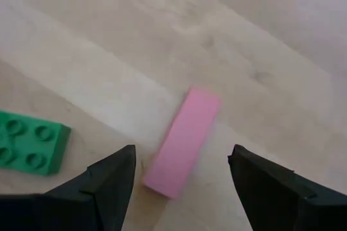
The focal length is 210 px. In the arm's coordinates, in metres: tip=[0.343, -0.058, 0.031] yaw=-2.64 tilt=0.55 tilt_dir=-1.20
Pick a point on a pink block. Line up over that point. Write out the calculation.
Pink block: pixel (183, 142)
Going straight down, the gripper lands at: (176, 153)
Gap right in the image ≈ 0.005 m
Gap up in the image ≈ 0.007 m
Image right, in the arm's axes = (cos(yaw), sin(yaw)) = (cos(-2.64), sin(-2.64)) = (-0.877, -0.481)
Image up, in the arm's axes = (-sin(yaw), cos(yaw)) = (0.481, -0.877)
Move = gap right · image right + gap up · image up = 0.005 · (-0.877, -0.481) + 0.007 · (0.481, -0.877) = (-0.001, -0.009) m
Target = tip + move = (0.343, -0.058) + (-0.001, -0.009) = (0.342, -0.067) m
Distance to move = √((-0.001)² + (-0.009)²) = 0.009 m
Lined up already (within 0.02 m)? 0.009 < 0.02, so yes
